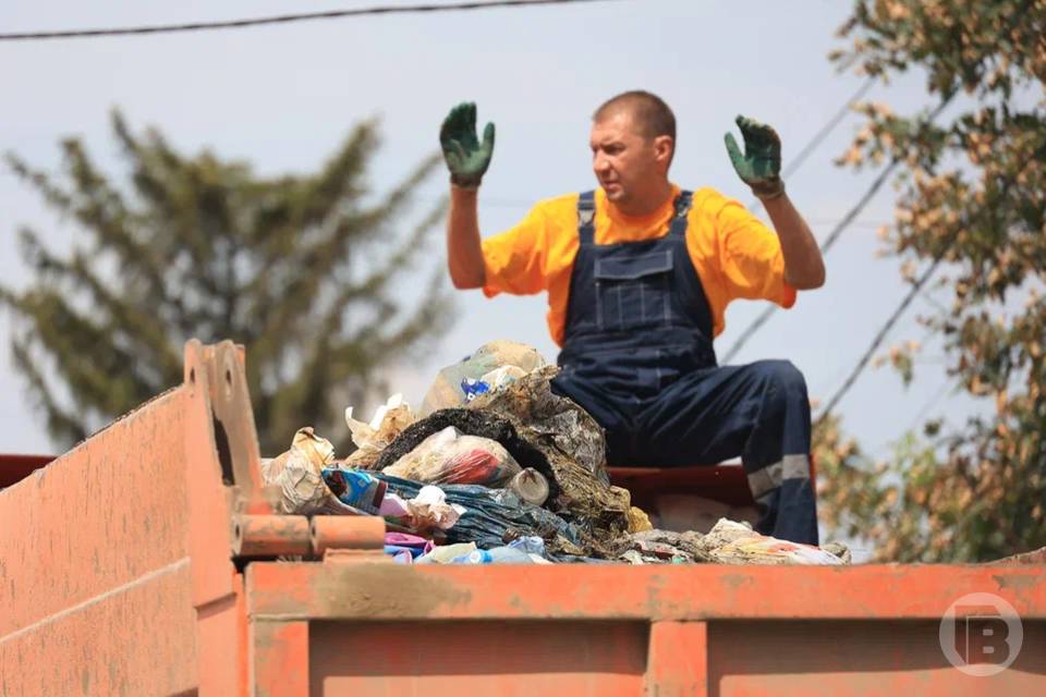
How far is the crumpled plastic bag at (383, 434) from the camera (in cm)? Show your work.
Opposite edges: (404, 399), (343, 463)
Real size ~ 18.7 cm
Size in the image = sqrt((404 - 343)**2 + (463 - 399)**2) = 88 px
Focal length ~ 4050 px
Distance = focal length * real size / size in the image = 4050 * 18.7 / 88 = 860.6 cm
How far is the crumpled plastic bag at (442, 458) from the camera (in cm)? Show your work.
Opposite edges: (385, 466), (517, 474)
Real size ~ 25.5 cm
Size in the image = sqrt((517 - 385)**2 + (474 - 466)**2) = 132 px
Distance = focal length * real size / size in the image = 4050 * 25.5 / 132 = 782.4 cm
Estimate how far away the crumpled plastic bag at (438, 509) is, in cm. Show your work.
Opposite edges: (415, 496), (451, 528)
Real size ~ 8.5 cm
Size in the image = sqrt((451 - 415)**2 + (528 - 496)**2) = 48 px
Distance = focal length * real size / size in the image = 4050 * 8.5 / 48 = 717.2 cm
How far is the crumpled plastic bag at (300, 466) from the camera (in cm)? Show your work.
Opposite edges: (302, 427), (301, 515)
Real size ~ 14.3 cm
Size in the image = sqrt((302 - 301)**2 + (515 - 427)**2) = 88 px
Distance = focal length * real size / size in the image = 4050 * 14.3 / 88 = 658.1 cm
